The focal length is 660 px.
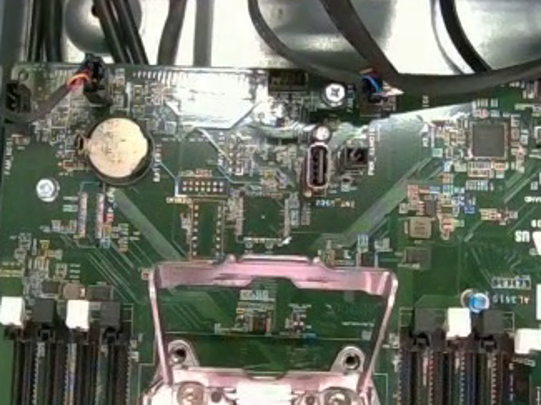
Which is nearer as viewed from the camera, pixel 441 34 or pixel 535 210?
pixel 535 210

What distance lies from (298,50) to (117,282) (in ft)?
0.34

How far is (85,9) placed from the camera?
242 mm

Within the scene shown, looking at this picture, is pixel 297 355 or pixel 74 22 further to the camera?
pixel 74 22

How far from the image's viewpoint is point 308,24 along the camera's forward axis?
0.24 m

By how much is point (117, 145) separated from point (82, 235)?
0.03 metres

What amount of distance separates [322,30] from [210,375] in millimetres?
128

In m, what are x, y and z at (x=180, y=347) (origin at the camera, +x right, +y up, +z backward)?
(-0.029, -0.047, -0.211)

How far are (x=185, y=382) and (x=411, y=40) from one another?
14.3cm

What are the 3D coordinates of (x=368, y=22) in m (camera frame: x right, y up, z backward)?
(0.035, 0.065, -0.243)

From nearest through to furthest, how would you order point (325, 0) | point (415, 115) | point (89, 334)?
point (325, 0), point (89, 334), point (415, 115)

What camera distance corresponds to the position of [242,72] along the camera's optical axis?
0.23m

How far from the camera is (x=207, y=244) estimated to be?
216 millimetres

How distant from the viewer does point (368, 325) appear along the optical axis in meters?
0.21

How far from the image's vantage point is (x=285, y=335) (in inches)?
8.37

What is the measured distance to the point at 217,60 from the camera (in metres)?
0.24

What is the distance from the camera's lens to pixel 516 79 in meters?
0.22

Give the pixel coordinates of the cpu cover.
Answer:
[272,277]
